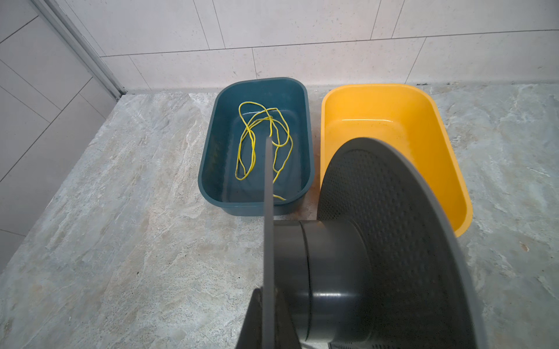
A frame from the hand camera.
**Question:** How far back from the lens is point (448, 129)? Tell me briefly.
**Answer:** About 34.6 cm from the camera.

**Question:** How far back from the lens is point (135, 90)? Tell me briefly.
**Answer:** About 55.0 cm from the camera.

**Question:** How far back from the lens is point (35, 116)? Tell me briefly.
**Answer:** About 40.6 cm from the camera.

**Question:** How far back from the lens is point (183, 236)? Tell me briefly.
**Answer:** About 31.3 cm from the camera.

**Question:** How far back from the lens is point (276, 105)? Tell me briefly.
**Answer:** About 39.4 cm from the camera.

